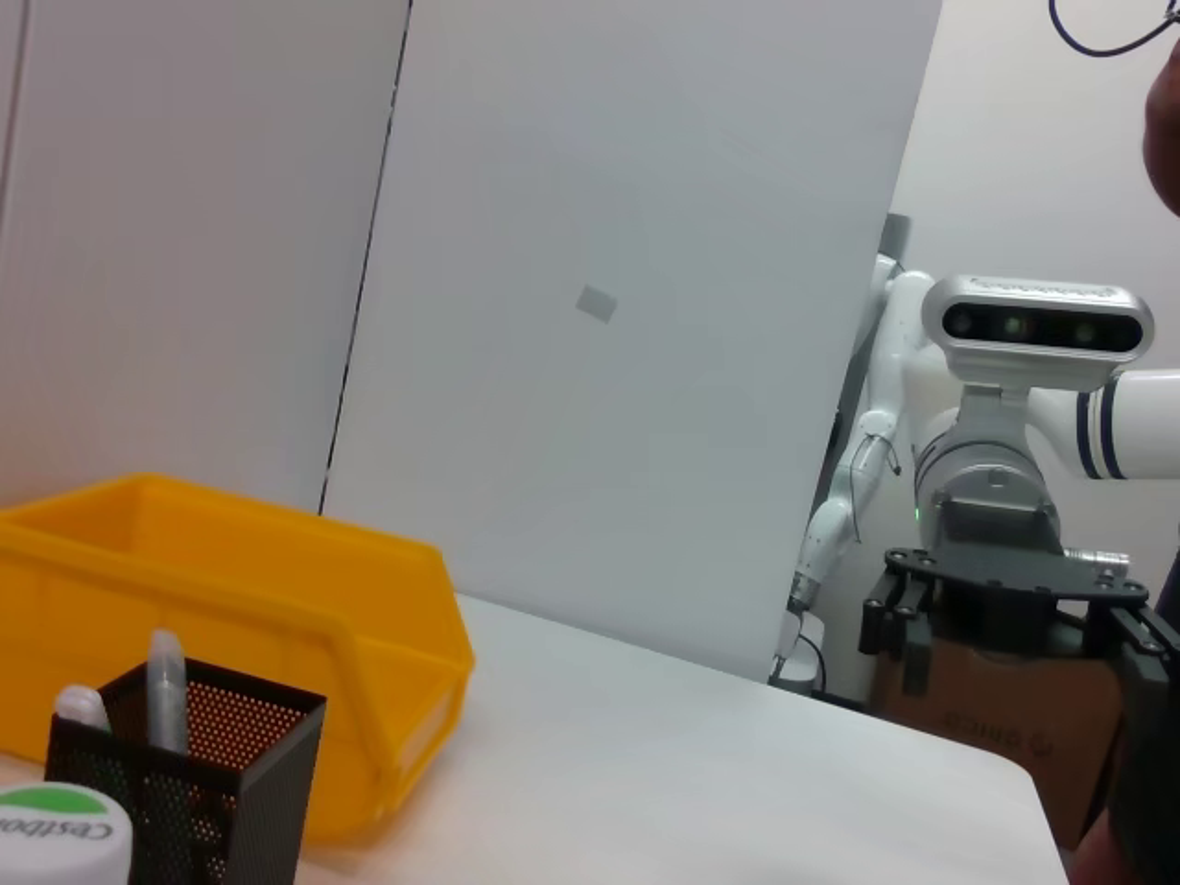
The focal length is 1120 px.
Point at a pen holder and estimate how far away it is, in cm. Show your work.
Location: (214, 812)
Edge pixels: (49, 751), (306, 798)
Apparent size = √((306 - 49)² + (798 - 751)²) = 261 px
Actual size ≈ 9.4 cm
Depth = focal length · actual size / apparent size = 1120 · 9.4 / 261 = 40.3 cm
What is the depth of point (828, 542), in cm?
227.5
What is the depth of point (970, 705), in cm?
257.1
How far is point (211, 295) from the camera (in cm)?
71.7
